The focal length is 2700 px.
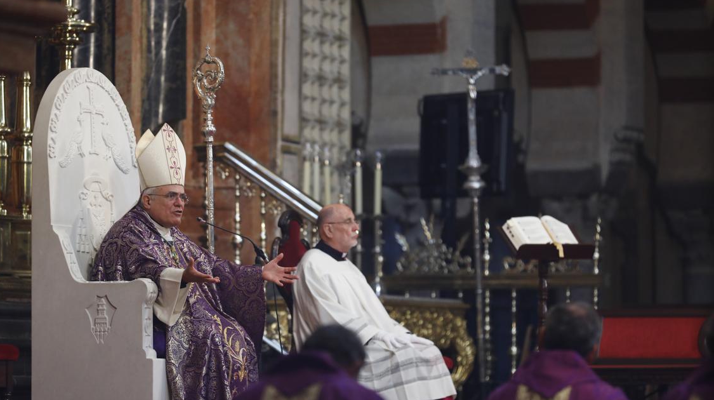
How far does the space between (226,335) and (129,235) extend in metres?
0.67

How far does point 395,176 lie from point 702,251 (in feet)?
21.4

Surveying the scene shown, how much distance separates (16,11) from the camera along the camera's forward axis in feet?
25.0

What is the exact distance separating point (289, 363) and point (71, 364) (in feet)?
15.7

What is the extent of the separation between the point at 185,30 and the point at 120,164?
24.0 ft

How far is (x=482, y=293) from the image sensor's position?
2185cm

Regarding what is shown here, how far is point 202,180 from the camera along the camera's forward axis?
70.4ft

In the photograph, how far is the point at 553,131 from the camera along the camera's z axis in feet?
99.2

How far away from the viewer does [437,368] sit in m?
13.8

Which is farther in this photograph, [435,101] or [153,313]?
[435,101]

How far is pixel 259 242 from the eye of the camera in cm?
1854

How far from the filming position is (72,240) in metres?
13.2

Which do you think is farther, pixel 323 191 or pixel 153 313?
pixel 323 191

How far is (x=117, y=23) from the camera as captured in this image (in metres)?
20.2

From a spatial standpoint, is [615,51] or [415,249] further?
[615,51]

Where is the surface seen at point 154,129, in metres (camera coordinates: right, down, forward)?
(-1.51, -0.52, 20.12)

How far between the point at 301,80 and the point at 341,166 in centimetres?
88

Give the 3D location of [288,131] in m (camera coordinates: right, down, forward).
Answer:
(-0.58, -0.58, 22.94)

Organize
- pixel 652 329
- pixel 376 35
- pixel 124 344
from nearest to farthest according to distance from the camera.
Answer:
pixel 124 344, pixel 652 329, pixel 376 35

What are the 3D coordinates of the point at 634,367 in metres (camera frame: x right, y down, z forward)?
(1.65, 1.00, 16.05)

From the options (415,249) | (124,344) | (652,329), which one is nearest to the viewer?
(124,344)

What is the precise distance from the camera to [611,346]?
16.5 m

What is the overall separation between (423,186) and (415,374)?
1070 centimetres
